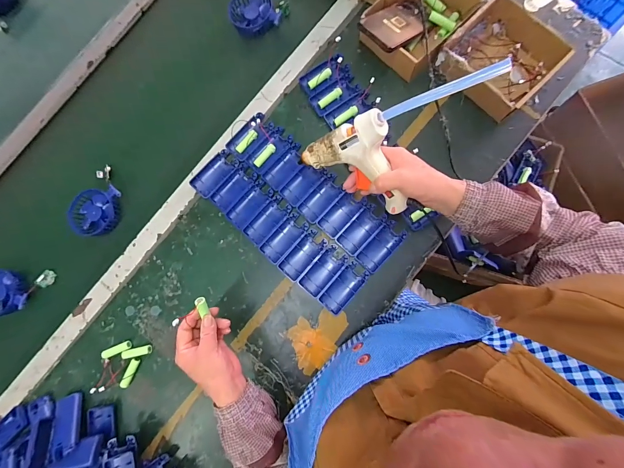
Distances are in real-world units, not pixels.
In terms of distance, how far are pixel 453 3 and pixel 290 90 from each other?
1.086 feet

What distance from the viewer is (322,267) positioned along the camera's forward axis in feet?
1.671

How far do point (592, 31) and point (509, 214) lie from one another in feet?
1.526

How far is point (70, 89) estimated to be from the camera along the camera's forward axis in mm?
627

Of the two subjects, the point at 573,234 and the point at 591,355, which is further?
the point at 573,234

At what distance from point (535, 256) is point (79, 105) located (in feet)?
2.880

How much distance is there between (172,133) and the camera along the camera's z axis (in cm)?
61.5

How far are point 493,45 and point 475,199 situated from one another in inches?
13.66

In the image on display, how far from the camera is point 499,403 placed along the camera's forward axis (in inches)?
7.24

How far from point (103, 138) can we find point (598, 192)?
1154mm

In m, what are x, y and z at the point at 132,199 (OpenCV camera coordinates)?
(-0.381, -0.072, 0.615)

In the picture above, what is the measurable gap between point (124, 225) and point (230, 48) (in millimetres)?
437

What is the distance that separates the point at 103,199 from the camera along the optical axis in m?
0.559

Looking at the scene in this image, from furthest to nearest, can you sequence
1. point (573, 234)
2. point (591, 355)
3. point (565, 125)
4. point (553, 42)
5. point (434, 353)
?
1. point (565, 125)
2. point (553, 42)
3. point (573, 234)
4. point (434, 353)
5. point (591, 355)

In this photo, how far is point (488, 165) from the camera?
0.505 meters

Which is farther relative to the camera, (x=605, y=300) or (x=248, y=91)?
(x=248, y=91)

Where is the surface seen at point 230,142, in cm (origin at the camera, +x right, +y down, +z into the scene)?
(-15.4, -17.2, 54.7)

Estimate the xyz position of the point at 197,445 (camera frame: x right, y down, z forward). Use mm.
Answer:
(-196, 363, 498)

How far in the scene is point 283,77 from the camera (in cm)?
56.4

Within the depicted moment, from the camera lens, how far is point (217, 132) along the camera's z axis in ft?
2.008

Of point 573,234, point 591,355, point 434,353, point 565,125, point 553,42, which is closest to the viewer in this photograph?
point 591,355

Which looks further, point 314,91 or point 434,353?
point 314,91

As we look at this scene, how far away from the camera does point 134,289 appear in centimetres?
54.6
